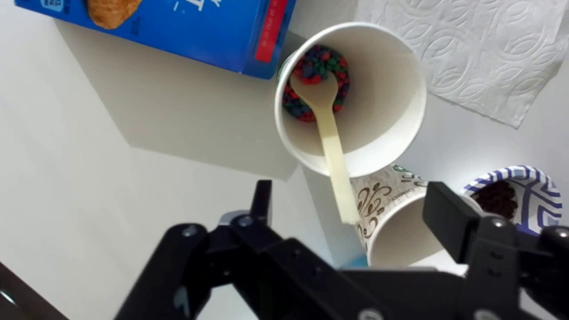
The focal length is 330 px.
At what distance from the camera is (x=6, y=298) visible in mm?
1185

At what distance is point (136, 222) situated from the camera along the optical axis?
0.308m

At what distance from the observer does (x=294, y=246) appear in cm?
9.7

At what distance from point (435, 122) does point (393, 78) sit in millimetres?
140

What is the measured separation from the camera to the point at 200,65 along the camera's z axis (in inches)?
10.50

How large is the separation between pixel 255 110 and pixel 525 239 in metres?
0.218

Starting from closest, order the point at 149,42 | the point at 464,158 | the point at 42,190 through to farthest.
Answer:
the point at 149,42, the point at 42,190, the point at 464,158

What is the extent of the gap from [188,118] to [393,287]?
23.4 cm

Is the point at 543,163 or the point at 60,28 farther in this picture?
the point at 543,163

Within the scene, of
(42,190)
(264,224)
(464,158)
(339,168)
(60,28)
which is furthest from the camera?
(464,158)

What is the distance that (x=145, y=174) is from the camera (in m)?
0.293

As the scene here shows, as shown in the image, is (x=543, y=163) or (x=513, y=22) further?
(x=543, y=163)

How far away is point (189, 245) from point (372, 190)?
0.176 m

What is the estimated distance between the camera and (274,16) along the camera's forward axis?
0.227 m

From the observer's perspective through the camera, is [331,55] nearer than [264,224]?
No

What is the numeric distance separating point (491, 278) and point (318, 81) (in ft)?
0.631

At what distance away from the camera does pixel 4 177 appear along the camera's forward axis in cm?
27.6

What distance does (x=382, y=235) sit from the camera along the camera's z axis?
9.34 inches

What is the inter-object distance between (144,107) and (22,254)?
18.6cm

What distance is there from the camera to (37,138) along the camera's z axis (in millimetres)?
268

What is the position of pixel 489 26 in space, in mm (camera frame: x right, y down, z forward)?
(182, -122, 294)

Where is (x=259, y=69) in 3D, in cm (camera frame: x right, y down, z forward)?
(-2.0, -6.7, 23.8)

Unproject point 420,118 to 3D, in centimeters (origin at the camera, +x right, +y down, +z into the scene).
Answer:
(7.8, -2.5, 19.1)
